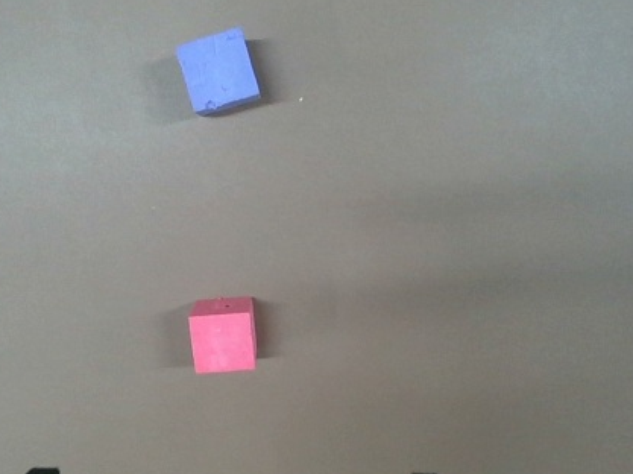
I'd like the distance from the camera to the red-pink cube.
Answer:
about 572 millimetres
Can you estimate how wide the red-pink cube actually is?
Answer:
about 61 millimetres
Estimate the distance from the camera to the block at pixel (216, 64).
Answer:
about 521 millimetres
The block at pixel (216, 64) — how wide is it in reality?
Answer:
about 61 millimetres
